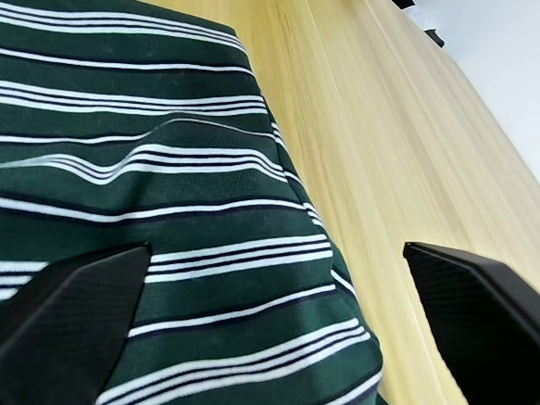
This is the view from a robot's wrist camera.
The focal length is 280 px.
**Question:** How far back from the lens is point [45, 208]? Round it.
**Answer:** 9 centimetres

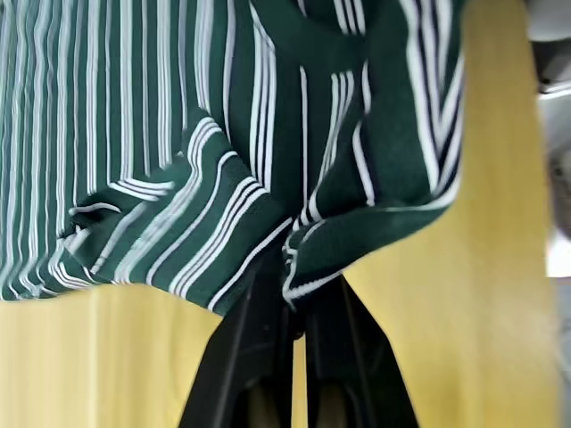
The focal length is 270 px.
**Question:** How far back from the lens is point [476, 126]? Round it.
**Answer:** 11 centimetres

